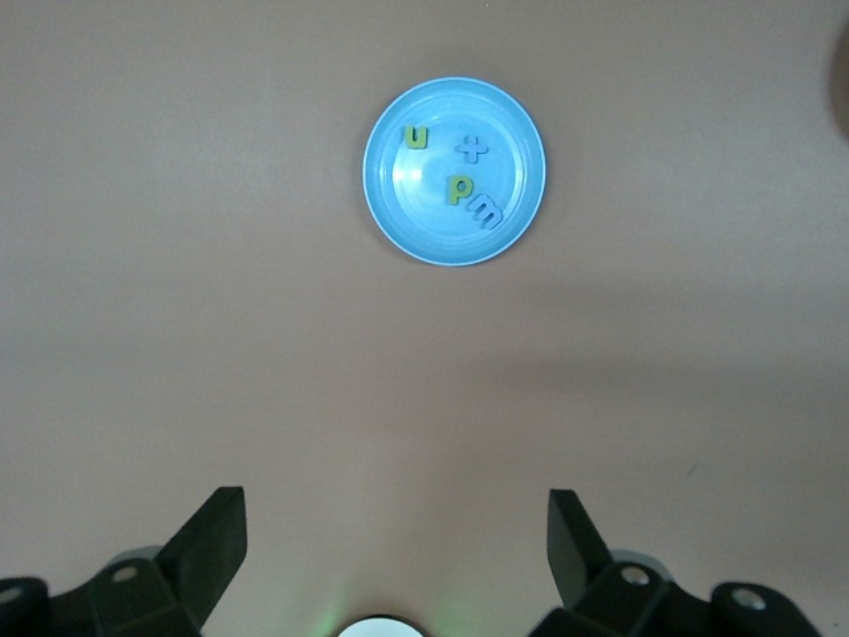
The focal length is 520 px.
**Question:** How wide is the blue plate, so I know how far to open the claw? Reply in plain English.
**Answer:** Best guess: 0.201 m.

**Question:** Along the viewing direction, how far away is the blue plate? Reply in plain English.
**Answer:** Around 0.588 m.

